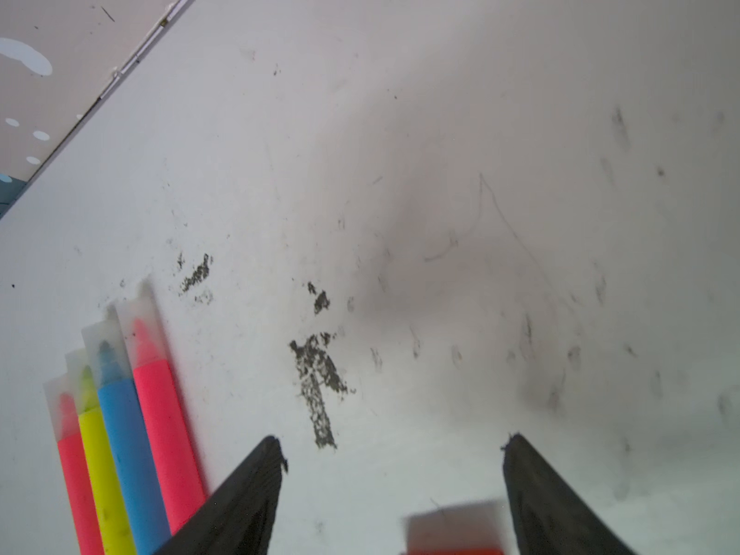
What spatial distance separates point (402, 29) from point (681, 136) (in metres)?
0.111

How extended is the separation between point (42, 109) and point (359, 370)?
0.316 metres

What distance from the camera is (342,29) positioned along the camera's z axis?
0.146 metres

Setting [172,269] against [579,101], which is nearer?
[579,101]

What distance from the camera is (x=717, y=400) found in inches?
3.32

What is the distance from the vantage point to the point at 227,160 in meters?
0.173

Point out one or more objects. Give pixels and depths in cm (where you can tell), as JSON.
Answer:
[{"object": "translucent cap", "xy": [106, 341], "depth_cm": 19.8}, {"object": "red pen cap", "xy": [456, 552]}]

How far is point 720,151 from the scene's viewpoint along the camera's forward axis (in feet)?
0.282

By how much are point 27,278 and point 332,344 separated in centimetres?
26.1

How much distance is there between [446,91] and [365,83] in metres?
0.038

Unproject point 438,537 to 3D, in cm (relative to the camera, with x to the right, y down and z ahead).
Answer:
(2.6, 9.2, 11.7)

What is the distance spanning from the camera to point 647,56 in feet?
0.311

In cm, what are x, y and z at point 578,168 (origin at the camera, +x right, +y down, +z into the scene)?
(7.2, -3.6, 10.2)

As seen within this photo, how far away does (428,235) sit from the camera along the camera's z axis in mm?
124

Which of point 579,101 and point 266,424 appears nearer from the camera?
point 579,101

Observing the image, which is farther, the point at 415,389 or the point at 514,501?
the point at 415,389

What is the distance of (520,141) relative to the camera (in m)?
0.110

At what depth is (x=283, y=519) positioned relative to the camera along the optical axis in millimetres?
147
